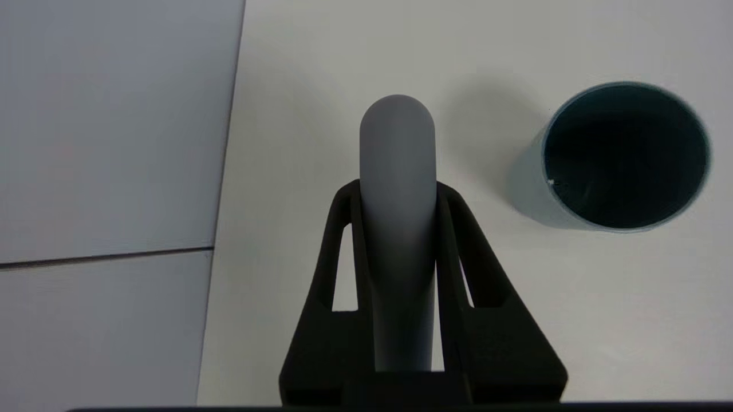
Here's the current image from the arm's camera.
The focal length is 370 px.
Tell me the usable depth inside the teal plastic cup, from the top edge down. 0.10 m
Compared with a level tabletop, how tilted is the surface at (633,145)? 90 deg
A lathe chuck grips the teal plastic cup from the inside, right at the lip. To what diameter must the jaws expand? 0.07 m
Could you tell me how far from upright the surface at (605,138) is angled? 1 deg
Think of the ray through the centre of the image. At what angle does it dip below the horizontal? 77 deg
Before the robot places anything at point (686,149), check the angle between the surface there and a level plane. 83 deg
